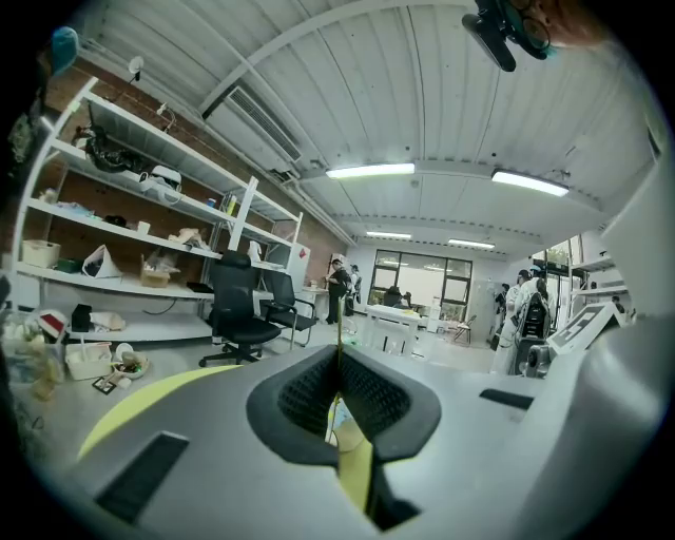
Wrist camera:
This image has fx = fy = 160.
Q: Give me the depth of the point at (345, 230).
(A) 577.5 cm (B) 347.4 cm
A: (A) 577.5 cm
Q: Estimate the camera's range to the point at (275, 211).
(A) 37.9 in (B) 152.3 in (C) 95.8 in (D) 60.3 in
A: (C) 95.8 in
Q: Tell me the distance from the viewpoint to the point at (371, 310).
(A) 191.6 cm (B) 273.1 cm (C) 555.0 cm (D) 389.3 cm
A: (A) 191.6 cm
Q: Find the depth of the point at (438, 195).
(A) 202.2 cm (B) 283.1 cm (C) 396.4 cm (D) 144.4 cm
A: (B) 283.1 cm
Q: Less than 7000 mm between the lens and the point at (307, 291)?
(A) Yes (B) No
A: (A) Yes
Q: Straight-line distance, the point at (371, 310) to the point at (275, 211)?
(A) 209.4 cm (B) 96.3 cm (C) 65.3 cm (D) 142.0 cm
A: (A) 209.4 cm
